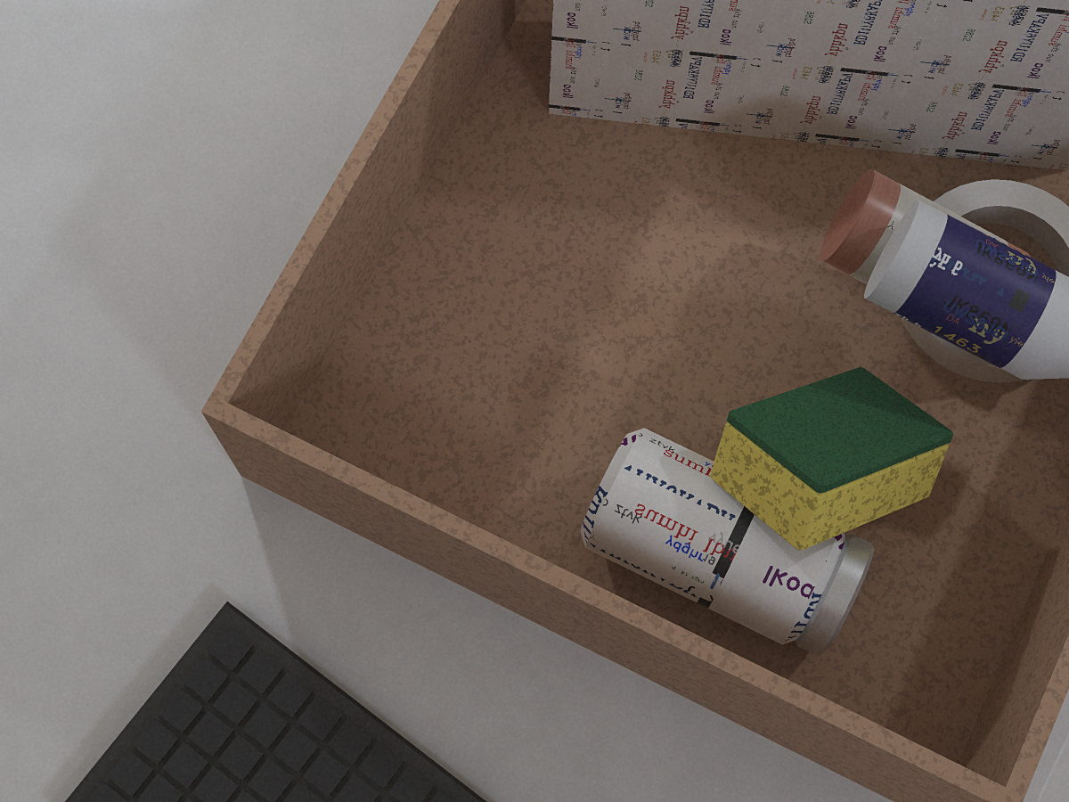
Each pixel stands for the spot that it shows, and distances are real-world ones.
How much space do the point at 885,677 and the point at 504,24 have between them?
407 mm

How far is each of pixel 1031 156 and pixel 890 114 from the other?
8.9cm

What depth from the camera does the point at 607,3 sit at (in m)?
0.837

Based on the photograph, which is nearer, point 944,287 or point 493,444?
point 944,287

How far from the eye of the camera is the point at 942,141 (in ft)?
3.070

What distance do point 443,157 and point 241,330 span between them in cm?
14.6

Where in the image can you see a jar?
(719, 546)

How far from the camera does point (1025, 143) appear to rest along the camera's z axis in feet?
3.043

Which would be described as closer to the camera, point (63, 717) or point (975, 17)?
point (975, 17)

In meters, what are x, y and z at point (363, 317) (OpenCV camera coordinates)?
(-0.092, -0.044, 0.924)

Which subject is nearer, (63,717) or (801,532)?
(801,532)

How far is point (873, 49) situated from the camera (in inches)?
33.46

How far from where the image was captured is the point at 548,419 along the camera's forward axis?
0.909 metres

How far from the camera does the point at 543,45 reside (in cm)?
97.2

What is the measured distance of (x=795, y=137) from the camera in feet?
3.123

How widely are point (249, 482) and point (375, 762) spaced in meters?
0.162

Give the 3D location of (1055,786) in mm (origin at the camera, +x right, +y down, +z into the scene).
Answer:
(519, 384, 1725)

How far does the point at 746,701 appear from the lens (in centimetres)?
80.0
